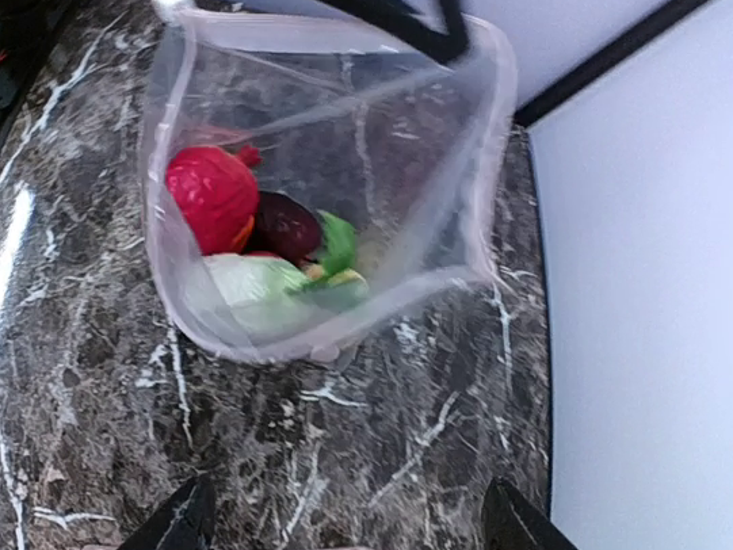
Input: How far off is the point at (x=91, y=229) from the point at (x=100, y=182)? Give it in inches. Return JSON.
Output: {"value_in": 2.0}
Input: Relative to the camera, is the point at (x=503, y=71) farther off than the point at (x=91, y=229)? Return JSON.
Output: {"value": false}
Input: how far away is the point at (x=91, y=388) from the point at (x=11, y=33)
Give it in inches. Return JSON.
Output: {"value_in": 14.2}
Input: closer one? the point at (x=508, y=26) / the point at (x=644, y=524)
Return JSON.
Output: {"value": "point at (x=644, y=524)"}
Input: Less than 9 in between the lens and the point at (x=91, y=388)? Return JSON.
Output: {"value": false}
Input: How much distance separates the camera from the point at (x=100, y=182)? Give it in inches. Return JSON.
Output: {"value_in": 15.2}
